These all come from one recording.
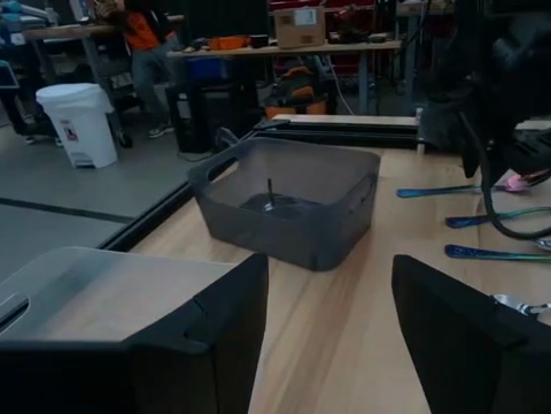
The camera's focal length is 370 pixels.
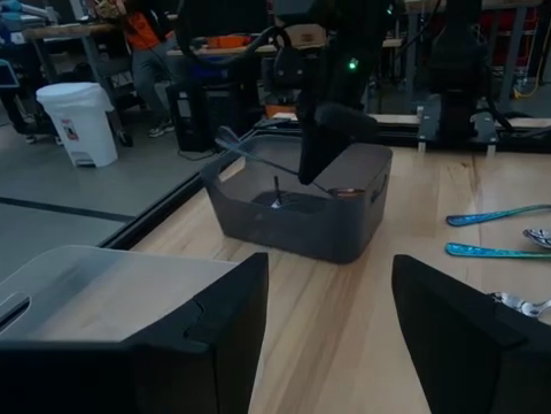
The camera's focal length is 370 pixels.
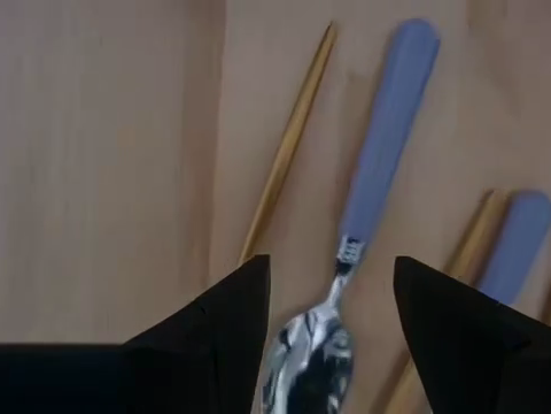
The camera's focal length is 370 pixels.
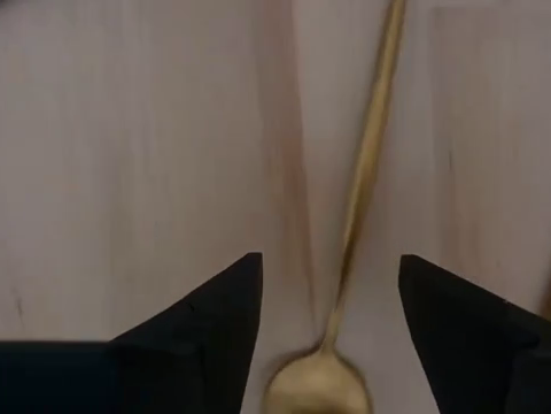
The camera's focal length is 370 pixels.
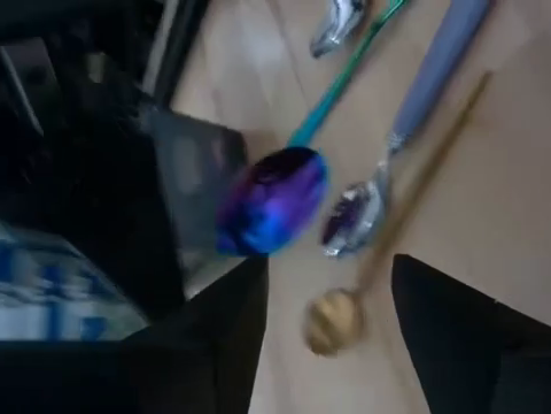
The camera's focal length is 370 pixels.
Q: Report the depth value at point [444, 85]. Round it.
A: 0.17 metres
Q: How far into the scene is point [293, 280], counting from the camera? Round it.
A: 0.27 metres
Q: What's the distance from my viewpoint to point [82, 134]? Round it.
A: 0.15 metres
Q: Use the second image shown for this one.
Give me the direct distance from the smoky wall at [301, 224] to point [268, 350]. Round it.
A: 0.13 metres
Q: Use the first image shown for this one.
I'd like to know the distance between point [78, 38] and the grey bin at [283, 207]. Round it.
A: 3.18 metres
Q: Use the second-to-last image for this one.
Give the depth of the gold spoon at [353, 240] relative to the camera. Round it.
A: 0.13 metres
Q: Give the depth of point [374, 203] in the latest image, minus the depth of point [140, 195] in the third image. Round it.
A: 0.05 metres
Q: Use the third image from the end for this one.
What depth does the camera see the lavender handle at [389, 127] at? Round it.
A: 0.13 metres
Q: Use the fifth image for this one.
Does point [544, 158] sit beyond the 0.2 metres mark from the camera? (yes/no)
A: no
